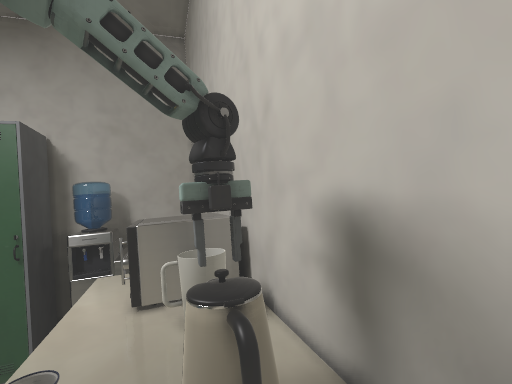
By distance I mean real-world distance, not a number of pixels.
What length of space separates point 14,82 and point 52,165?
2.403ft

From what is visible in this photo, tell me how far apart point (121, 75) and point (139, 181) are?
2289 mm

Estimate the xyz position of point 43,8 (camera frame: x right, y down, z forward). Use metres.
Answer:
(-0.246, -0.212, 0.311)

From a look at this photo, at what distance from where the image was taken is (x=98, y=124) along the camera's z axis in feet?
7.901

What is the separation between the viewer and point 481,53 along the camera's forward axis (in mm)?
272

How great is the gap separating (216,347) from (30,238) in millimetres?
2160

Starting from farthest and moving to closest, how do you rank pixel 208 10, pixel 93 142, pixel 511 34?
1. pixel 93 142
2. pixel 208 10
3. pixel 511 34

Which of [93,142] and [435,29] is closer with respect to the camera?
[435,29]

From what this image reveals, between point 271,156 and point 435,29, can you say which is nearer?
point 435,29

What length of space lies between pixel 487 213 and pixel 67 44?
3.103 meters

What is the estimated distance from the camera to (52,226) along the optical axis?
2262 mm

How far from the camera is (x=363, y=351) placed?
470 mm

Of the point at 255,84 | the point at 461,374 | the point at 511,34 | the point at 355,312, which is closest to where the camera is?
the point at 511,34

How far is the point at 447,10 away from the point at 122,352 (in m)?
0.887

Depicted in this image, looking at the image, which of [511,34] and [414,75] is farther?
[414,75]

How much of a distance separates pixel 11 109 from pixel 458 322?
119.99 inches

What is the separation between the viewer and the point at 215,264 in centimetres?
77.1

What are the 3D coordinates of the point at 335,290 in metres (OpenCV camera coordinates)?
(0.159, 0.197, 0.536)

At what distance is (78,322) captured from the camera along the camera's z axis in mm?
861

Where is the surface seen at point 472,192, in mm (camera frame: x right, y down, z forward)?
(232, 1, 289)

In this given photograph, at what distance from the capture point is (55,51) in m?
2.324

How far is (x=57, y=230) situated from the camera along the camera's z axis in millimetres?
2272

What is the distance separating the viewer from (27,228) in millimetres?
1853
